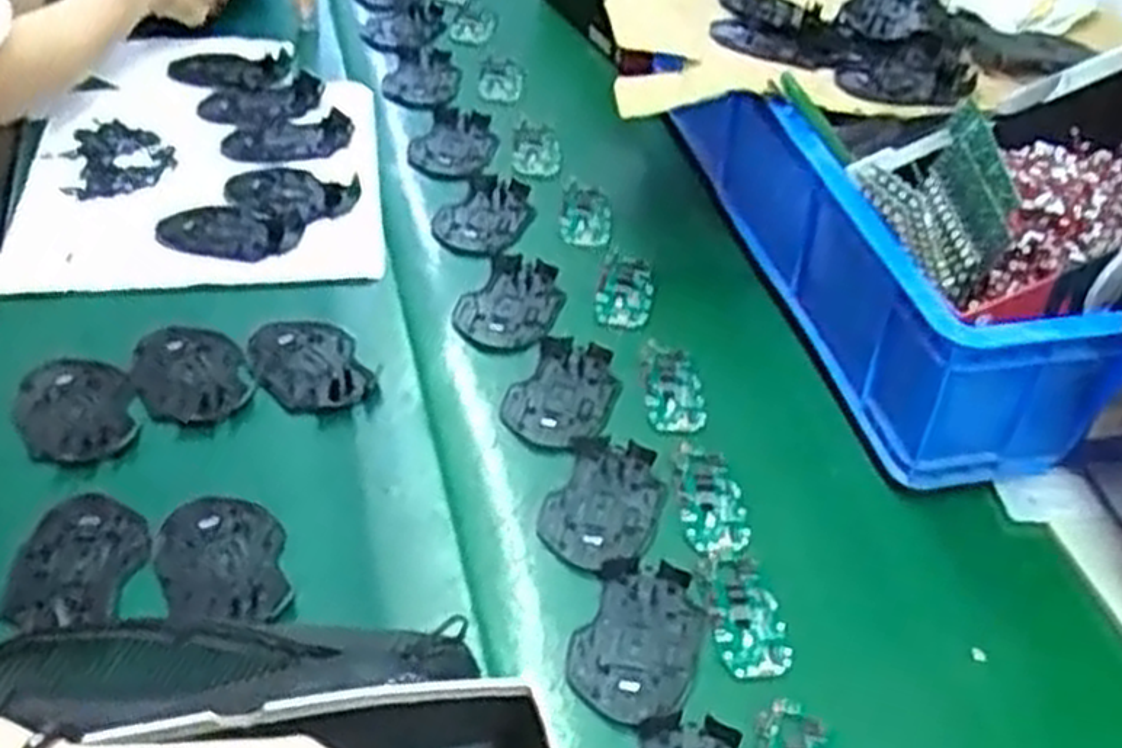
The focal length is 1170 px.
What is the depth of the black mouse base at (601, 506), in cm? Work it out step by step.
Opposite edges: (601, 438), (601, 573)
Real span ≈ 9.3 cm
Span in pixels = 573 - 438 = 135 px
Distance from the camera = focal length · real span / span in pixels = 1170 · 9.3 / 135 = 80.6 cm
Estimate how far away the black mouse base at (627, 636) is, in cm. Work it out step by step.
Opposite edges: (635, 563), (635, 728)
Real span ≈ 10.1 cm
Span in pixels = 728 - 563 = 165 px
Distance from the camera = focal length · real span / span in pixels = 1170 · 10.1 / 165 = 71.6 cm
